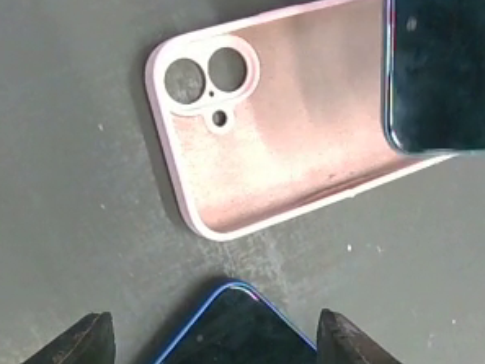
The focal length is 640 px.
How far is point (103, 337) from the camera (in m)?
0.133
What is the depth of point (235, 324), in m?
0.246
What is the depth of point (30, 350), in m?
0.226
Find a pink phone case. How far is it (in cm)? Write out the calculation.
Pixel: (289, 144)
Endpoints: (252, 18), (321, 205)
Span in pixels = sqrt((321 - 252)^2 + (205 - 18)^2) = 199 px
Physical span: about 7.7 cm
Distance = focal length * physical span / span in pixels = 640 * 7.7 / 199 = 24.8 cm
